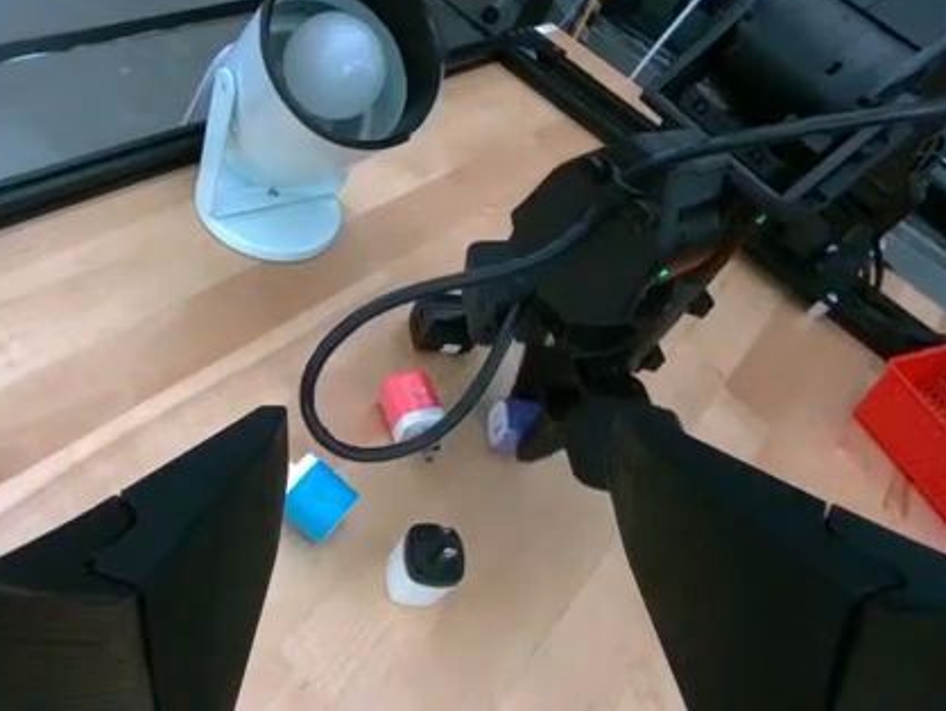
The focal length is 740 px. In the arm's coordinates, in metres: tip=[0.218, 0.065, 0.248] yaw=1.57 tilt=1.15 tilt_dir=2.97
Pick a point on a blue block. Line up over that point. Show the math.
Blue block: at (320, 499)
Going straight down, the gripper lands: below the picture
Error right in the picture ≈ 0.046 m
Error up in the picture ≈ 0.123 m
Picture right, in the arm's axes = (cos(yaw), sin(yaw)) = (cos(1.57), sin(1.57)) = (0.001, 1.000)
Picture up, in the arm's axes = (-sin(yaw), cos(yaw)) = (-1.000, 0.001)
Move = error right × picture right + error up × picture up = 0.046 × (0.001, 1.000) + 0.123 × (-1.000, 0.001) = (-0.123, 0.046) m
Target = tip + move = (0.218, 0.065) + (-0.123, 0.046) = (0.095, 0.111) m
Distance to move = √((-0.123)² + 0.046²) = 0.131 m
Lined up already (within 0.02 m)? 0.131 ≥ 0.02, so no
